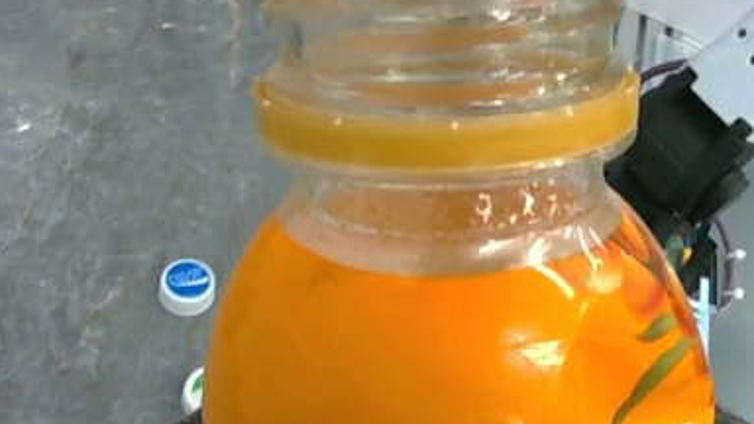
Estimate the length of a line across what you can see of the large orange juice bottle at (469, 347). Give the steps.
Actual size: about 5.8 cm
Opposite edges: (213, 347), (703, 347)
Size in pixels = 703 - 213 = 490 px
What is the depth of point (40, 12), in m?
0.42
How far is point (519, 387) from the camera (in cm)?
7.6
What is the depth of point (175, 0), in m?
0.58
